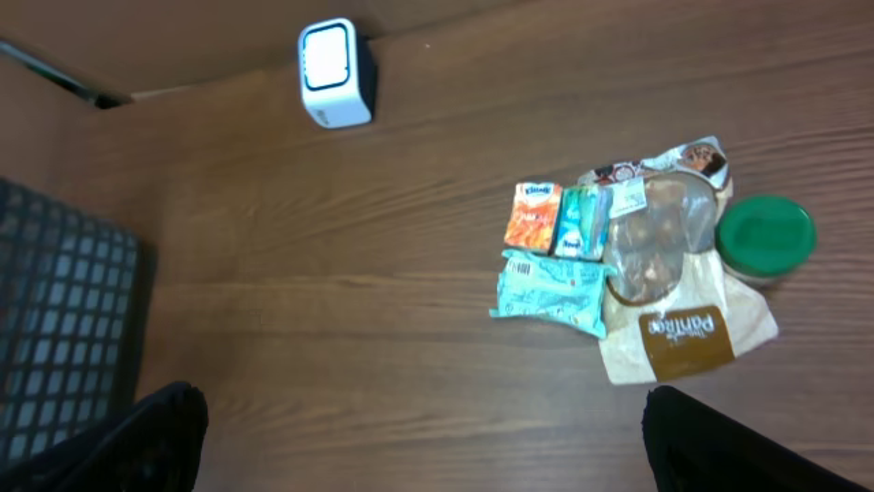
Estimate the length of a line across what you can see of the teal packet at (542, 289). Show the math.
Real size ≈ 11.0 cm
Opposite edges: (498, 280), (601, 301)
Apparent size = √((601 - 498)² + (301 - 280)²) = 105 px
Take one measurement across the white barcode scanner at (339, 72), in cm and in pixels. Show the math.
Real size ≈ 10.5 cm
Opposite edges: (301, 76), (376, 69)
Apparent size = √((376 - 301)² + (76 - 69)²) = 75 px
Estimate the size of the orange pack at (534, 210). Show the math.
Real size ≈ 7.6 cm
Opposite edges: (526, 249), (541, 184)
Apparent size = √((541 - 526)² + (249 - 184)²) = 67 px
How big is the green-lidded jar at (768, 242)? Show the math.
Real size ≈ 6.7 cm
Opposite edges: (749, 198), (783, 276)
Apparent size = √((783 - 749)² + (276 - 198)²) = 85 px
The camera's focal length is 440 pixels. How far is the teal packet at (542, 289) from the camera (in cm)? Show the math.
Depth = focal length × real size / apparent size = 440 × 11.0 / 105 = 46.1 cm
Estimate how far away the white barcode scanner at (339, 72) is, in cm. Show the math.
Depth = focal length × real size / apparent size = 440 × 10.5 / 75 = 61.6 cm
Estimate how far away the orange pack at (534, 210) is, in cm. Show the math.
Depth = focal length × real size / apparent size = 440 × 7.6 / 67 = 49.9 cm
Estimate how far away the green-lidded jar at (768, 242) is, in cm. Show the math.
Depth = focal length × real size / apparent size = 440 × 6.7 / 85 = 34.7 cm
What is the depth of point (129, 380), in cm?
65.2
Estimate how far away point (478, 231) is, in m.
0.534
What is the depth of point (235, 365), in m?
0.612
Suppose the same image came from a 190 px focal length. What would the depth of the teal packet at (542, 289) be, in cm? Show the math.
Depth = focal length × real size / apparent size = 190 × 11.0 / 105 = 19.9 cm
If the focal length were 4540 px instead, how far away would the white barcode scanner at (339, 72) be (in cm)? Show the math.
Depth = focal length × real size / apparent size = 4540 × 10.5 / 75 = 635.6 cm
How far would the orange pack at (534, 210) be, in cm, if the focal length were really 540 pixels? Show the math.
Depth = focal length × real size / apparent size = 540 × 7.6 / 67 = 61.3 cm
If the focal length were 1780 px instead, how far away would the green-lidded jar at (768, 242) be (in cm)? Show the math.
Depth = focal length × real size / apparent size = 1780 × 6.7 / 85 = 140.3 cm
